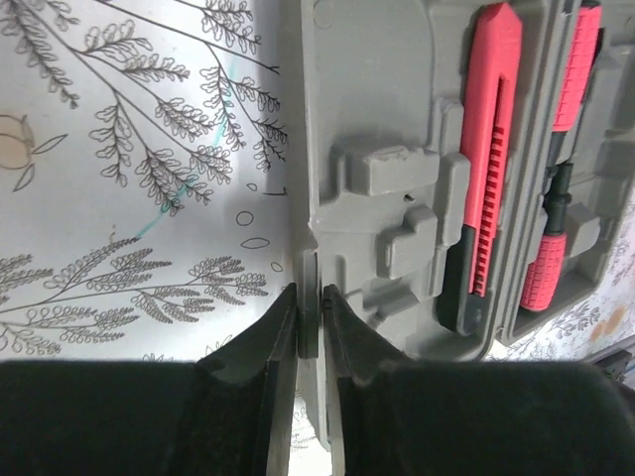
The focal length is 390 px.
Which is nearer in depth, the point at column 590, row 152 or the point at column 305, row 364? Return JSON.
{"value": "point at column 305, row 364"}
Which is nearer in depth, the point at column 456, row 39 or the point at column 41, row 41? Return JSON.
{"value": "point at column 41, row 41"}
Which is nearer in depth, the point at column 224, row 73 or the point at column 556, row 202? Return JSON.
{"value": "point at column 224, row 73"}
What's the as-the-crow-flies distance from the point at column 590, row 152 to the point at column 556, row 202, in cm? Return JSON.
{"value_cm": 5.8}
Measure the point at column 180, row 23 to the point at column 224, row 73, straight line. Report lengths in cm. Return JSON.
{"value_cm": 1.8}
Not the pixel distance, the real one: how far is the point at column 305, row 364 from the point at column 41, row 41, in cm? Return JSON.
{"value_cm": 13.3}
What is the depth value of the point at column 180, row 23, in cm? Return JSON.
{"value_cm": 10.7}
